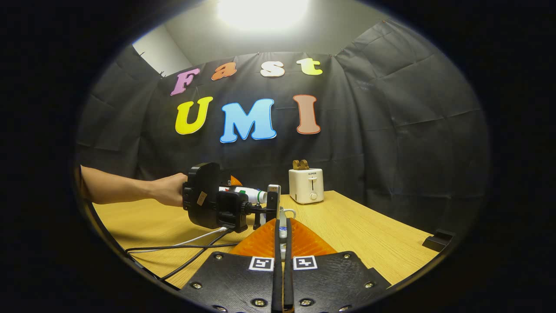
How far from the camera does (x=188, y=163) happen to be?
0.792m

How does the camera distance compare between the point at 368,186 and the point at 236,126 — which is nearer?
the point at 368,186

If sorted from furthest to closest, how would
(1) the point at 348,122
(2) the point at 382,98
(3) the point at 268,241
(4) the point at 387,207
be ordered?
1. (1) the point at 348,122
2. (2) the point at 382,98
3. (4) the point at 387,207
4. (3) the point at 268,241

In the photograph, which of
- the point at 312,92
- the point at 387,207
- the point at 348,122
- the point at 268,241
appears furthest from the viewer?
the point at 312,92

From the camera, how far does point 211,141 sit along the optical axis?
0.815 m

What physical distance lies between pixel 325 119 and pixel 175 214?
98.8 cm

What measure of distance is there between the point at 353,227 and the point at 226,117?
92.6cm

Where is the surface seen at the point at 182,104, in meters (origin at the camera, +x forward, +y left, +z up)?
(0.826, 0.774, 0.506)

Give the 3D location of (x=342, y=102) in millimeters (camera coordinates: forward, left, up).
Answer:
(778, -428, 433)

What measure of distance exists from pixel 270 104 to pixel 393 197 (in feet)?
3.068

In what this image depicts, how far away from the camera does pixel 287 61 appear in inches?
36.12

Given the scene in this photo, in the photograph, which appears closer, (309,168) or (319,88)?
(309,168)

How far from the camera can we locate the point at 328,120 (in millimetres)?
818

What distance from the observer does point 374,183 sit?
0.579 meters

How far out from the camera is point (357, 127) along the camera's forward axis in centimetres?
70.6

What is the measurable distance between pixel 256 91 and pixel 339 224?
986 mm

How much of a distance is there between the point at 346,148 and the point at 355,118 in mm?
217

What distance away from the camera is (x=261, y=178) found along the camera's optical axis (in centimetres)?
82.1

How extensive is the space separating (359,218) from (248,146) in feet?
2.332

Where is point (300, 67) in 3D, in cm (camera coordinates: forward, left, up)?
(89.4, -17.8, 86.9)

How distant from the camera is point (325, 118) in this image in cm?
82.1

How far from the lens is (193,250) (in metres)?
0.183

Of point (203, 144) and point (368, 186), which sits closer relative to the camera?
point (368, 186)
